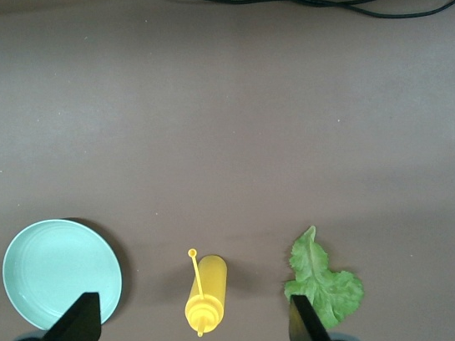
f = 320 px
Depth to the yellow squeeze bottle, please.
A) 58.9cm B) 38.3cm
B
Is the target, the green lettuce leaf, left or right of where the fingers are?
A) left B) right
B
How far does the TCP still need to travel forward to reach the level of the green lettuce leaf?
A) 59.8cm B) 33.3cm
B
